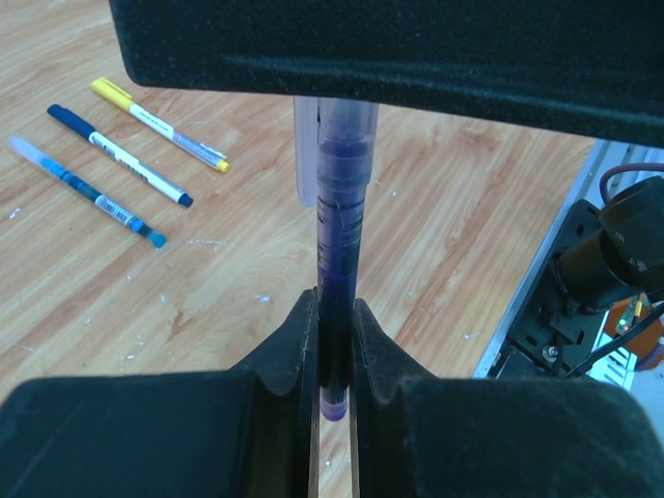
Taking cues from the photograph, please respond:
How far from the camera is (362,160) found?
3.08 inches

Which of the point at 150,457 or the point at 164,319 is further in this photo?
the point at 164,319

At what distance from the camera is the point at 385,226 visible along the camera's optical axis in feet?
1.216

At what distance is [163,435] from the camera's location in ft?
0.103

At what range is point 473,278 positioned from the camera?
36.9 cm

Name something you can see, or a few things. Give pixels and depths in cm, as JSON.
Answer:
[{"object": "wooden table", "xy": [436, 239], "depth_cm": 37.8}, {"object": "black block", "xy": [415, 53], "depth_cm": 4.9}, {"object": "purple pen", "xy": [338, 218], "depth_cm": 8.6}]

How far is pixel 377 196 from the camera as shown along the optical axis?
382 mm

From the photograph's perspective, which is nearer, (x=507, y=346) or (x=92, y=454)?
(x=92, y=454)

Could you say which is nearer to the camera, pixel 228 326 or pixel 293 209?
pixel 228 326

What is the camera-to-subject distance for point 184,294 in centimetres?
30.4

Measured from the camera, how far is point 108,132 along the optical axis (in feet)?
1.129

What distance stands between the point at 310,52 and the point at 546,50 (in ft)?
0.095

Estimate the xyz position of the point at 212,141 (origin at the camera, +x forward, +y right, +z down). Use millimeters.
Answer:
(365, -114, -100)

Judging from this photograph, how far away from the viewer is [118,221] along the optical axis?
1.031 ft

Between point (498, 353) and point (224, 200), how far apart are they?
0.876ft

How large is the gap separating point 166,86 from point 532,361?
37.0 cm

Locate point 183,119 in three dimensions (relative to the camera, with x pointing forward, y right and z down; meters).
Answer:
(0.367, -0.142, -0.121)

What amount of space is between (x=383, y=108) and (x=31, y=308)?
0.358 metres
